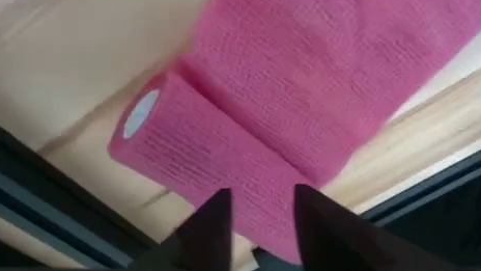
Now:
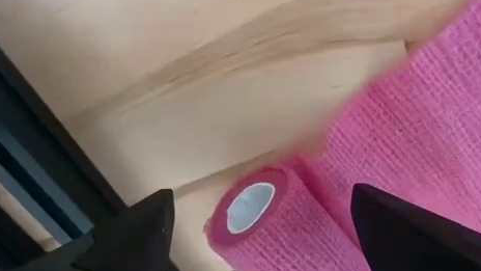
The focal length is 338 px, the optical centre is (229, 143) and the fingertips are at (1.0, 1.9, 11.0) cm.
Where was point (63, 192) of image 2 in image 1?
out of view
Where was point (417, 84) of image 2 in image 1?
out of view
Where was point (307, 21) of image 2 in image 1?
out of view
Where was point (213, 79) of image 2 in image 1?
out of view
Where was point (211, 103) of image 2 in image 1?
[83, 23]
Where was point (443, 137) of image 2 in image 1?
[302, 17]
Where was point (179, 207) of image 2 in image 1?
[84, 136]
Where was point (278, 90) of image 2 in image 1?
out of view
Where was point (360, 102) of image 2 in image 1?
out of view
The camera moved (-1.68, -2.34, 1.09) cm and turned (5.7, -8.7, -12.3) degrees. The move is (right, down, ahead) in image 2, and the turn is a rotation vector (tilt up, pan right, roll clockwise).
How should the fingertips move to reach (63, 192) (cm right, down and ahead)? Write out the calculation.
Same point in image 1: out of view, so can't triangulate
Depth ≈ 11.7 cm
Right of the camera = (x - centre x) × depth / focal length = (63 - 229) × 11.7 / 338 = -5.7 cm
Down from the camera = (y - centre y) × depth / focal length = (192 - 143) × 11.7 / 338 = 1.7 cm
Offset = (right, down, depth) - fingertips = (-5.7, 1.7, 11.7) - (1.0, 1.9, 11.0) = (-6.7, -0.2, 0.7) cm
Is that point where the fingertips would close? no
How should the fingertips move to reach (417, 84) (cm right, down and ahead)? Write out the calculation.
Same point in image 1: out of view, so can't triangulate
Depth ≈ 10.2 cm
Right of the camera = (x - centre x) × depth / focal length = (417 - 229) × 10.2 / 338 = 5.7 cm
Down from the camera = (y - centre y) × depth / focal length = (84 - 143) × 10.2 / 338 = -1.8 cm
Offset = (right, down, depth) - fingertips = (5.7, -1.8, 10.2) - (1.0, 1.9, 11.0) = (4.7, -3.7, -0.8) cm
Is that point where the fingertips would close? no
